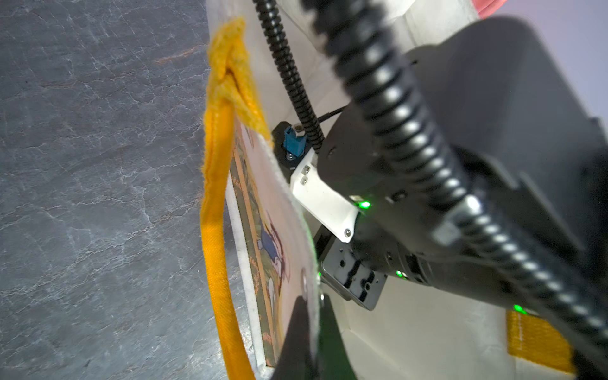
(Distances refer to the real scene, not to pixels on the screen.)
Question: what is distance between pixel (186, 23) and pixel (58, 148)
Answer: 8.2 in

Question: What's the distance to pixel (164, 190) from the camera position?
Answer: 10.2 in

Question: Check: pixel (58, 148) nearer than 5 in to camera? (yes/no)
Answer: No

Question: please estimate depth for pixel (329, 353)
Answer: 2.5 in

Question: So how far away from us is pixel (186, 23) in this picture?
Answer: 11.3 in

